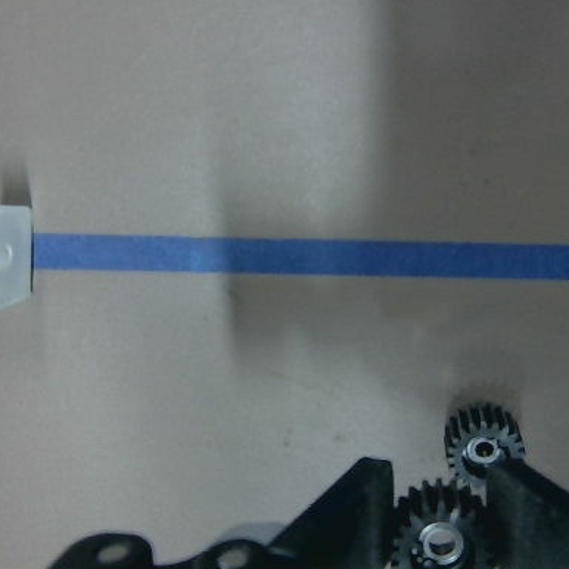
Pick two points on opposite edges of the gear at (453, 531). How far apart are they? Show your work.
Physical span ≈ 1.6 cm
Edges: (396, 535), (489, 529)
Apparent span = sqrt((489 - 396)^2 + (535 - 529)^2) = 93 px
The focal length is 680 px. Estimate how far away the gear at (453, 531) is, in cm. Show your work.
Distance from the camera = focal length * physical span / apparent span = 680 * 1.6 / 93 = 11.7 cm
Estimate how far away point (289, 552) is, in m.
0.104
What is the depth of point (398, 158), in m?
0.177
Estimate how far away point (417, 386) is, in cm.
19.3
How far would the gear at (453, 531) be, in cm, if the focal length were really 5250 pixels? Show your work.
Distance from the camera = focal length * physical span / apparent span = 5250 * 1.6 / 93 = 90.3 cm
